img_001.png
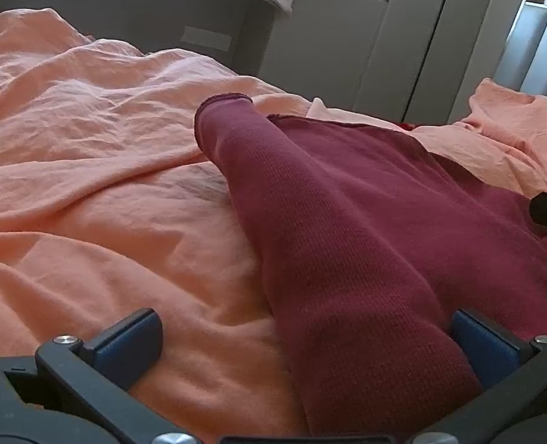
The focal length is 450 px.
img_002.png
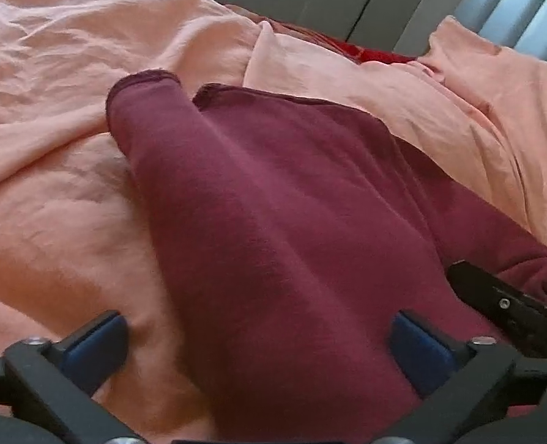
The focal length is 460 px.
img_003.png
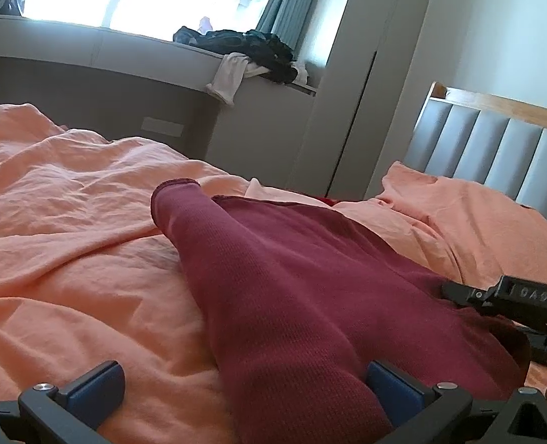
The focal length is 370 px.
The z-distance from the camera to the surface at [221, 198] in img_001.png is 274 millimeters.
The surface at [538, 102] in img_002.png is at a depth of 687 millimeters.
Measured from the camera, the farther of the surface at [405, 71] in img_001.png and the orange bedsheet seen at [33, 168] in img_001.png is the surface at [405, 71] in img_001.png.
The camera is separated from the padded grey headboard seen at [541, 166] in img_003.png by 1058 millimeters.
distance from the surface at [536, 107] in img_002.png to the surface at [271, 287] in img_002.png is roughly 727 millimeters
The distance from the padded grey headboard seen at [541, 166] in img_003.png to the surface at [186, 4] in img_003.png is 2320 millimeters.
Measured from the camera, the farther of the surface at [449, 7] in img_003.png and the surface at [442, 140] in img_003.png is the surface at [449, 7] in img_003.png.
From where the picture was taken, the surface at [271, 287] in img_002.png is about 148 millimeters away.
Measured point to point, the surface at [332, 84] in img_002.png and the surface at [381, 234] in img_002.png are 324 millimeters apart.
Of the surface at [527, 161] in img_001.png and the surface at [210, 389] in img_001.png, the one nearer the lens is the surface at [210, 389] in img_001.png.
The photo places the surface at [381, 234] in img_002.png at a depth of 198 millimeters.
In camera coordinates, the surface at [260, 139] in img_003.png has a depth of 1899 millimeters.
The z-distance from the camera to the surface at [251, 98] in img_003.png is 1800 millimeters.
